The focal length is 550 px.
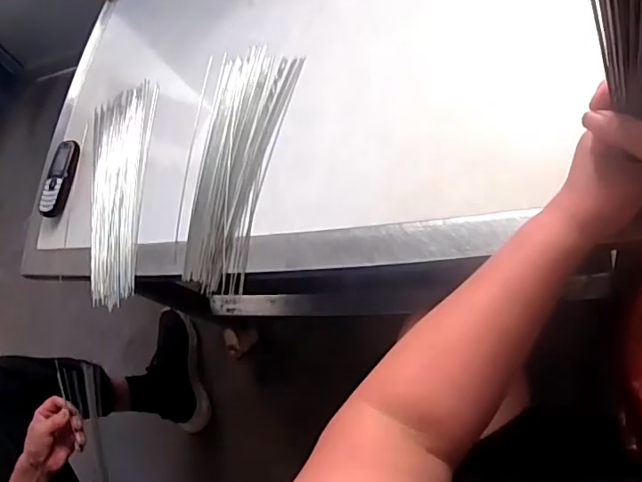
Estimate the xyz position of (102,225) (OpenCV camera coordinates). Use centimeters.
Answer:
(-28.3, -1.1, 66.6)

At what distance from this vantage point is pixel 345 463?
0.980ft

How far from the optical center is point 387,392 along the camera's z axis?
0.339 m

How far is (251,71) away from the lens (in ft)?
2.109

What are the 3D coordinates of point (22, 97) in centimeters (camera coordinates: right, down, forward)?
(-128.1, -51.8, 198.6)

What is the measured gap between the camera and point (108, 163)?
2.316 feet

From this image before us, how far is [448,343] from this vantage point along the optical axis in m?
0.342

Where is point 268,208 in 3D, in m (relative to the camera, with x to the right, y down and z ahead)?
(-0.055, -0.032, 0.564)

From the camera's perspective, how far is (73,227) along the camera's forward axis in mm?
694

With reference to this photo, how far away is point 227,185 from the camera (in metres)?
0.596

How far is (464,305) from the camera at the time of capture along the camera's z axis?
13.99 inches

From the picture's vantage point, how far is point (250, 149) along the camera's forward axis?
1.956ft
